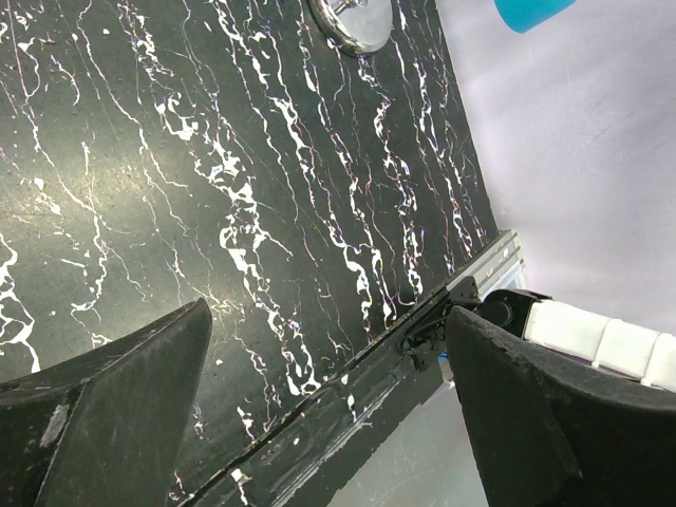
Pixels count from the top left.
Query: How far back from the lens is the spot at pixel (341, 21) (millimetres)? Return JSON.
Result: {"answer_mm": 520}
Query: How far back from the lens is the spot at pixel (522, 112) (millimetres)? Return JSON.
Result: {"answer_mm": 714}
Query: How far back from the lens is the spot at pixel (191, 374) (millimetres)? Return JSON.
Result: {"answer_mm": 130}
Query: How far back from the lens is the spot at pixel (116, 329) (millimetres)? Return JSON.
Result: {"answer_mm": 349}
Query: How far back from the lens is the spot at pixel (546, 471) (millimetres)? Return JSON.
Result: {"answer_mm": 78}
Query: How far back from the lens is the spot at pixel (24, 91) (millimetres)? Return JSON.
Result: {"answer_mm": 315}
